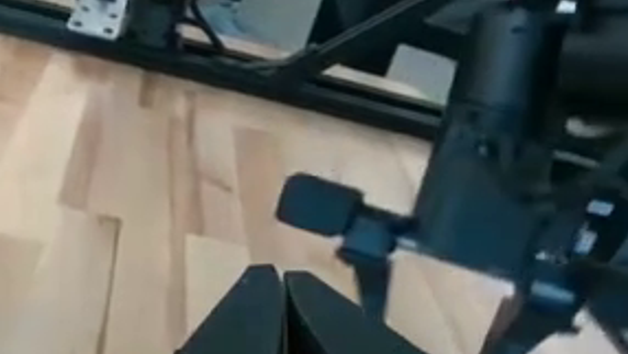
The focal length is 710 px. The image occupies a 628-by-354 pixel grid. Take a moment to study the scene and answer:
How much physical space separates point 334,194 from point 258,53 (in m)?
0.466

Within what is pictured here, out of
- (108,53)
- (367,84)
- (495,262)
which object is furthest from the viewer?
(367,84)

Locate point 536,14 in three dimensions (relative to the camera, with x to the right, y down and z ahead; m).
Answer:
(0.103, -0.077, 0.351)

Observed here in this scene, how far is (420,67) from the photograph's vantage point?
3.428ft

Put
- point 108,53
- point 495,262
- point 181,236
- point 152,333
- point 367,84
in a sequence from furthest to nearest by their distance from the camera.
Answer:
1. point 367,84
2. point 108,53
3. point 181,236
4. point 152,333
5. point 495,262

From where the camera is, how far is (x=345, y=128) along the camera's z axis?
30.21 inches

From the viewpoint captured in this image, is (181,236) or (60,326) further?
(181,236)

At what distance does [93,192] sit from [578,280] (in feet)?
1.021

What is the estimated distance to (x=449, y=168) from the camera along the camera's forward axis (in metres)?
0.355

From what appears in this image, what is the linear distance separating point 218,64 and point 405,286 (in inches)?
12.94

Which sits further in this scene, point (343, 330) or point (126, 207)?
point (126, 207)

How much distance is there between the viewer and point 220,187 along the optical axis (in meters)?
0.555

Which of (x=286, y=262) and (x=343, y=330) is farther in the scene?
(x=286, y=262)

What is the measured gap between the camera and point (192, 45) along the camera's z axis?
75.7 cm

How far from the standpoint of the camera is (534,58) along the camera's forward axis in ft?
1.149

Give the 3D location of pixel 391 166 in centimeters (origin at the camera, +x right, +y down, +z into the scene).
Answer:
(7.4, -1.1, 71.9)

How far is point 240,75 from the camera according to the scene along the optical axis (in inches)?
29.28

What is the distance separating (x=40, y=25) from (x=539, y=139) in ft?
1.707

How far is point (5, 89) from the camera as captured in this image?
1.879ft

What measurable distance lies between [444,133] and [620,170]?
81mm

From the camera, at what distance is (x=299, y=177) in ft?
1.234

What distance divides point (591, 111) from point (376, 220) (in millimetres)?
110

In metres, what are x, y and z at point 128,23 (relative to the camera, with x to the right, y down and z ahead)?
(-0.189, -0.156, 0.702)
